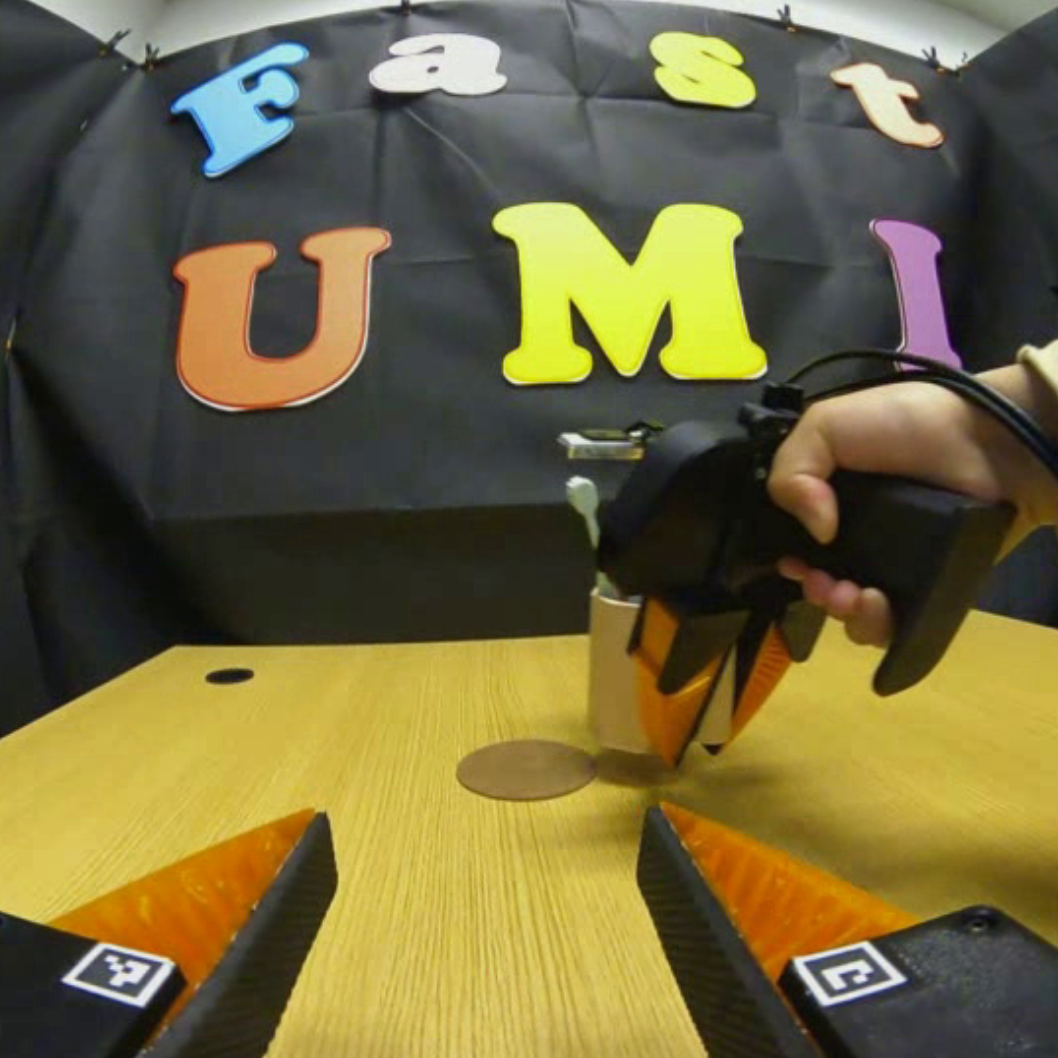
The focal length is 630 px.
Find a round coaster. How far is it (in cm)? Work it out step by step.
Position in the image: (526, 771)
Edge pixels: (457, 769), (594, 769)
Span in pixels = 594 − 457 = 137 px
Real span ≈ 8.9 cm
Depth = focal length × real span / span in pixels = 630 × 8.9 / 137 = 40.9 cm
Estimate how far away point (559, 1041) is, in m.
0.156
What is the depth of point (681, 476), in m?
0.218
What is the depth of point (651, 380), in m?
0.730
